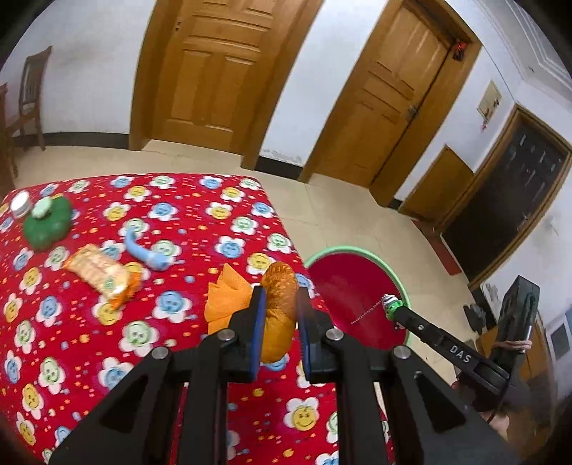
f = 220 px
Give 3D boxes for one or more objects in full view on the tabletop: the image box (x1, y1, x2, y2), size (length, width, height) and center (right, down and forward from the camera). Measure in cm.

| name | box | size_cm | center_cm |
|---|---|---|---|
| blue curved object | [124, 228, 171, 271] | [6.9, 2.2, 1.8] | [-16.2, 2.4, 21.3] |

